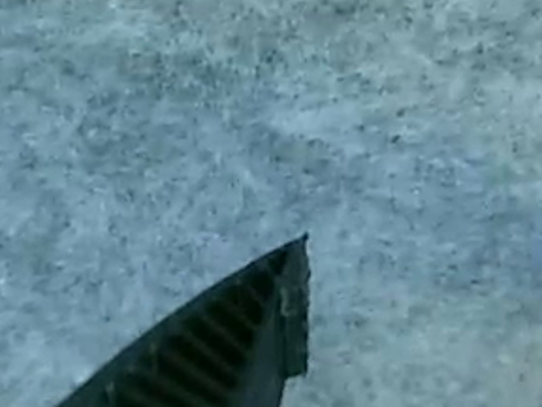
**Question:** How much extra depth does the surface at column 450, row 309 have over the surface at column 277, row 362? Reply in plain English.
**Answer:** Roughly 1.0 inches farther from the camera.

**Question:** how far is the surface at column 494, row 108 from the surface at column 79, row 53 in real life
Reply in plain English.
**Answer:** Roughly 3.0 inches.

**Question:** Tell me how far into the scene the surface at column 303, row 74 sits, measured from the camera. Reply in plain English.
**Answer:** Maybe 6.0 inches.

